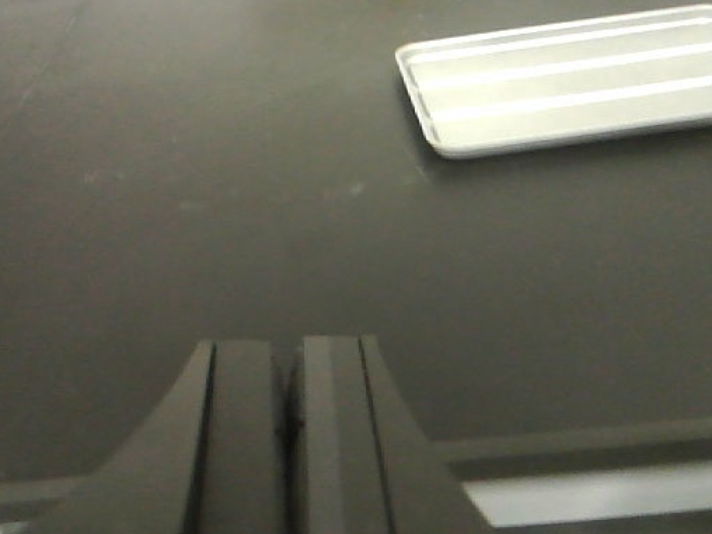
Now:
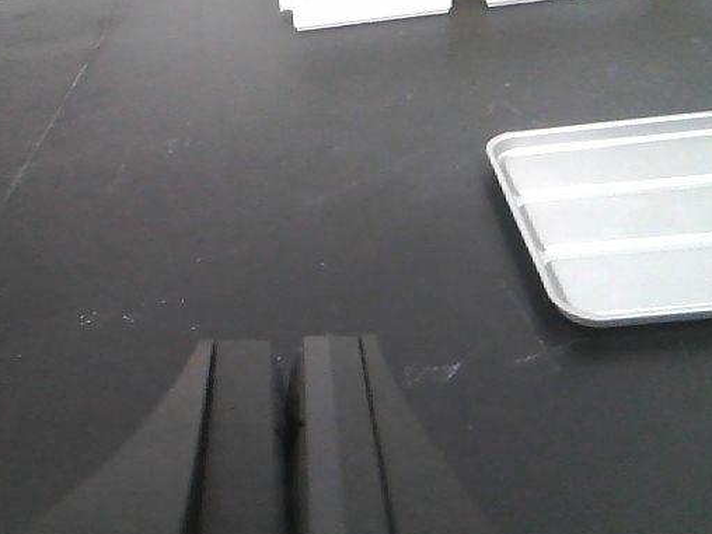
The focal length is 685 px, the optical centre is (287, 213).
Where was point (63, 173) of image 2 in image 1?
[62, 91]
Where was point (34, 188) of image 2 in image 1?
[39, 102]
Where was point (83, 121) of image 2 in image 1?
[76, 56]
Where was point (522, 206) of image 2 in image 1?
[418, 93]
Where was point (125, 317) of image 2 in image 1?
[118, 176]
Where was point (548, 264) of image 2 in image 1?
[431, 124]
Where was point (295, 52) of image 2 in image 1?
[252, 1]
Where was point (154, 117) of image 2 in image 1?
[136, 50]
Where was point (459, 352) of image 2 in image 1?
[362, 180]
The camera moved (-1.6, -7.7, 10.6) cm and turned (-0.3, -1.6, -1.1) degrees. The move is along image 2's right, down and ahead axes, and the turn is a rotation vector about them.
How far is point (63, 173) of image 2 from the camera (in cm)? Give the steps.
Same point in image 1: (62, 91)
Lens distortion: small
Without the rotation = (62, 91) rotated by (0.3, 1.6, 1.1) degrees = (85, 84)
Parallax in y = 84 - 173 = -89 px
Pixels from centre = 84 - 213 = -129 px
Depth = (focal length * move down - pixels from centre * move ahead) / parallax = (685 * (-7.7) - (-129) * 10.6) / (-89) = (-5274.5 - (-1367.4)) / (-89) = -3907.1 / (-89) = 43.9 cm
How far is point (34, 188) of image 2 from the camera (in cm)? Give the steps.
Same point in image 1: (39, 102)
Lens distortion: small
Without the rotation = (39, 102) rotated by (0.3, 1.6, 1.1) degrees = (62, 95)
Parallax in y = 95 - 188 = -93 px
Pixels from centre = 95 - 213 = -118 px
Depth = (focal length * move down - pixels from centre * move ahead) / parallax = (685 * (-7.7) - (-118) * 10.6) / (-93) = (-5274.5 - (-1250.8)) / (-93) = -4023.7 / (-93) = 43.3 cm
